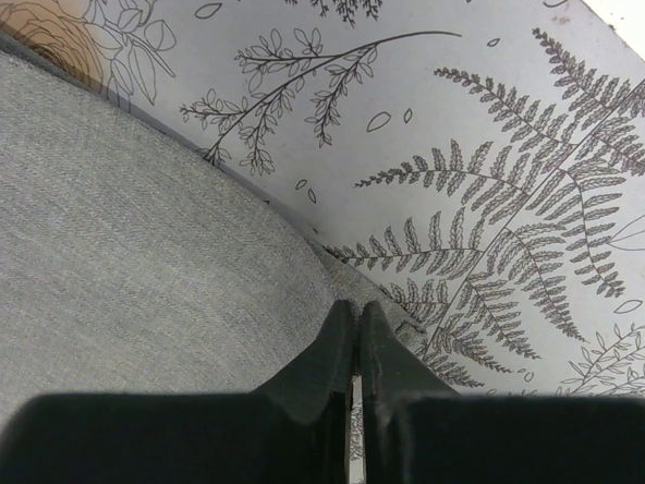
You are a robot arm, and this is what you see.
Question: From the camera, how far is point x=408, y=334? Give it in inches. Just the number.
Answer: 6.9

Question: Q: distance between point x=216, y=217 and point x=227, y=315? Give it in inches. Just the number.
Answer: 1.7

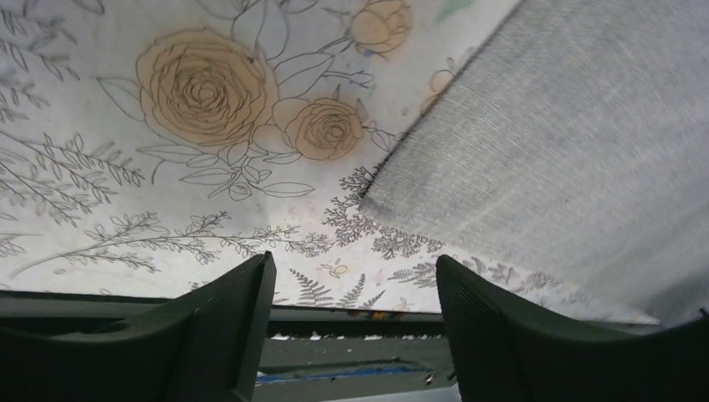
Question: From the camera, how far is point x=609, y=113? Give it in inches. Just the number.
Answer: 6.4

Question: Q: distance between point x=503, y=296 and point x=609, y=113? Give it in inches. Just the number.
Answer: 4.9

